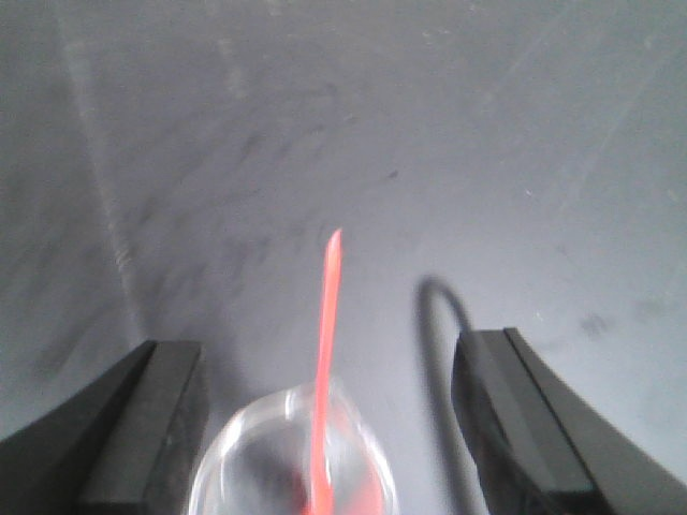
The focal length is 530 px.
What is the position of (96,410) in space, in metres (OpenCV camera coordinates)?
(-0.037, 0.028, 0.084)

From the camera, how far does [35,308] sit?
0.222 metres

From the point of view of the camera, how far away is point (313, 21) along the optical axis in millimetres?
277

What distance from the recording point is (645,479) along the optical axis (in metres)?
0.069

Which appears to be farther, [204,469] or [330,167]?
[330,167]

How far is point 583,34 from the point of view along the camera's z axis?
0.300 meters

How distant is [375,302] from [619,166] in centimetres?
15.3

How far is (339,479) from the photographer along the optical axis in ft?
0.731

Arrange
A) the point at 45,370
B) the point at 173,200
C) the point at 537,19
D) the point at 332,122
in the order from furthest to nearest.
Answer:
1. the point at 537,19
2. the point at 332,122
3. the point at 173,200
4. the point at 45,370

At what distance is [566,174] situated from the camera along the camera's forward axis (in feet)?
0.906

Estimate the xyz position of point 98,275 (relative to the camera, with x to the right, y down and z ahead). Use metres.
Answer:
(-0.101, 0.018, 0.229)

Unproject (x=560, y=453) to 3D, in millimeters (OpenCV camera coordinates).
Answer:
(32, 31, 76)

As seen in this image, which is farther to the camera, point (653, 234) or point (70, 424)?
point (653, 234)

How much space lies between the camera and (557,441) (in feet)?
0.258

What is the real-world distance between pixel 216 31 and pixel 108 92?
6.1 centimetres

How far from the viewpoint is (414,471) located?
0.229m

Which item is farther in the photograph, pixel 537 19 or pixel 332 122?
pixel 537 19

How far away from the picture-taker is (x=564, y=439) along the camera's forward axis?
0.259ft

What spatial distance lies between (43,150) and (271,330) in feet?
0.428

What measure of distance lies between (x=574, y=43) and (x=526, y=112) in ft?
0.181

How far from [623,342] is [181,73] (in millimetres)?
250

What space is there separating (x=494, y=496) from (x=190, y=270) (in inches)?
6.87

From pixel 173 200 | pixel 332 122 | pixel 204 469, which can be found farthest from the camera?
pixel 332 122
